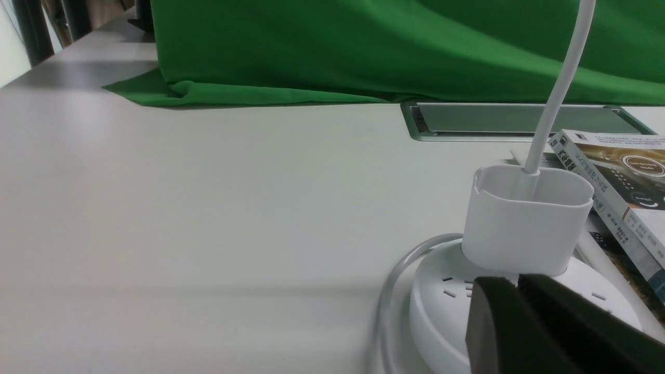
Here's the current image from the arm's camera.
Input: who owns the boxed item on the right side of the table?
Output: can't tell from the photo
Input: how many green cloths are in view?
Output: just one
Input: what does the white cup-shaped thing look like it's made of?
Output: It looks like smooth white plastic.
Input: From the viewpoint of this shot, is the spot at (463, 165) under 30 cm away?
Output: nope
